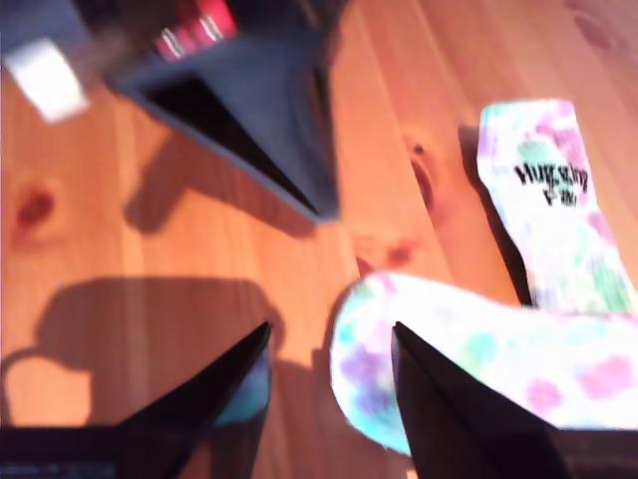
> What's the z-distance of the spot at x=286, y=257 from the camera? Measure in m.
About 0.207 metres.
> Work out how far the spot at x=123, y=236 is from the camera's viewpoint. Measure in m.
About 0.191 metres.
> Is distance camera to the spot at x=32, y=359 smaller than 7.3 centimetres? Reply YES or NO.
NO.
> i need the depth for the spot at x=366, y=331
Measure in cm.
About 17.2 centimetres.
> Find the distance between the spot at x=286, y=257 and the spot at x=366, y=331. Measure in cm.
About 5.5 centimetres.
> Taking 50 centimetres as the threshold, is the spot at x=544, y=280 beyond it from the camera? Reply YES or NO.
NO.
